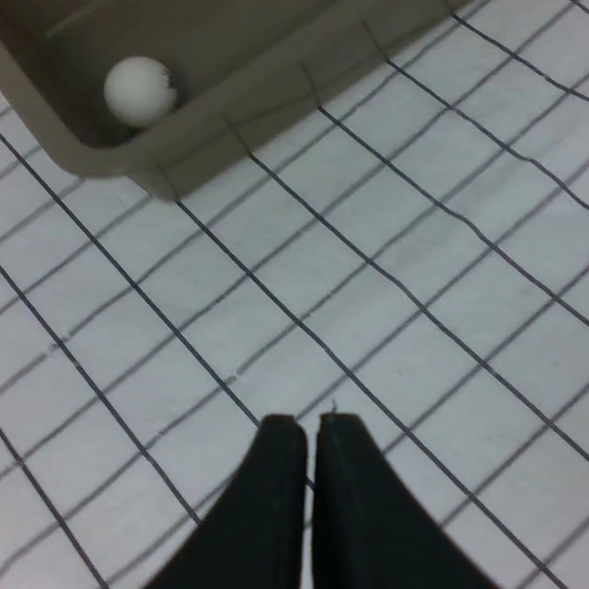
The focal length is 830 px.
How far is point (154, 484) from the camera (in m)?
0.386
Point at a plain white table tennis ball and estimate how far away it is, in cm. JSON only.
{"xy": [138, 85], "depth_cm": 45.7}
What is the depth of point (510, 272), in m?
0.400
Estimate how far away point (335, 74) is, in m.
0.445
